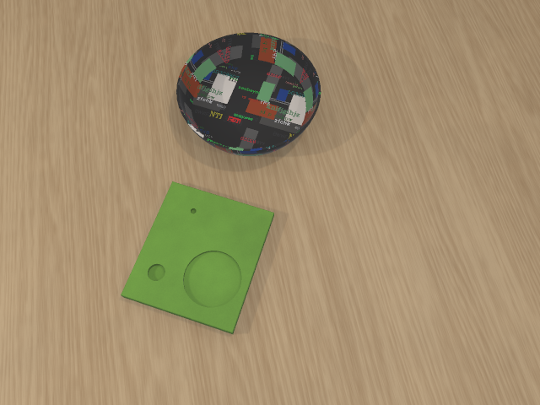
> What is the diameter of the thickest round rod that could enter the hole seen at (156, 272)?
1.5 cm
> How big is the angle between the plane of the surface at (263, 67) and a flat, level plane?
0°
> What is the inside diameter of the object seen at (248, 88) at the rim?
13.1 cm
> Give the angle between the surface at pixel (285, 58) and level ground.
68°
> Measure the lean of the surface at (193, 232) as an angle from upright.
90°
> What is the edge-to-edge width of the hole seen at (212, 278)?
4.9 cm
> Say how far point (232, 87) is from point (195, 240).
16.7 cm
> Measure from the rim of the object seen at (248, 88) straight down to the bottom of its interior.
2.6 cm
